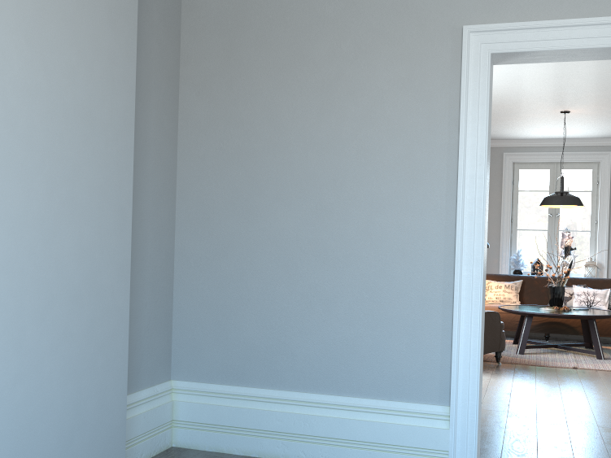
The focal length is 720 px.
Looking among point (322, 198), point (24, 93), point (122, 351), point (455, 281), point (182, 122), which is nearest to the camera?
point (24, 93)

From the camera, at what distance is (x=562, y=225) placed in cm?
1023

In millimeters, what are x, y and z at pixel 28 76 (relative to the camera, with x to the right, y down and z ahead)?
(-915, -502, 2404)

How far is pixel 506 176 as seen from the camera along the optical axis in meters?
10.4

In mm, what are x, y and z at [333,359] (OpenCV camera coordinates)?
(142, 670, 3689)

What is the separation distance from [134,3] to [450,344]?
2.12m

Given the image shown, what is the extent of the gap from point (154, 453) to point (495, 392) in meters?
3.05

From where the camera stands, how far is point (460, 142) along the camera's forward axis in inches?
138

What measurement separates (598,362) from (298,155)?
16.7ft

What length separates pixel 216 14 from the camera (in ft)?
13.0

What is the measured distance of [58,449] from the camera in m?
2.57

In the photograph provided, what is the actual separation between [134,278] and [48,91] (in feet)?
4.28

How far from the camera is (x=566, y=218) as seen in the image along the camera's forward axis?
1022 centimetres

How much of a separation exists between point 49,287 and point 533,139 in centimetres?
890

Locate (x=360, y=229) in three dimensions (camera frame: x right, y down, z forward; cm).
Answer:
(28, 0, 367)

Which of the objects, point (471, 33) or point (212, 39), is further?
point (212, 39)

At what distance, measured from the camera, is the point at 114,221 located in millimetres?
2900

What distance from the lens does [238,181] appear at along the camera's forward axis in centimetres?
388

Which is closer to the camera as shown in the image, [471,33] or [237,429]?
[471,33]

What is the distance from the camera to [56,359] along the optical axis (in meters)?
2.56

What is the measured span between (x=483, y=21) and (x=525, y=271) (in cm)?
740

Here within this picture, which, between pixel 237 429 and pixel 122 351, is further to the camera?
pixel 237 429

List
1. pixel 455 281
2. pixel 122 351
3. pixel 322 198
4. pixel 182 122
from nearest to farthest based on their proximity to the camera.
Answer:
pixel 122 351
pixel 455 281
pixel 322 198
pixel 182 122
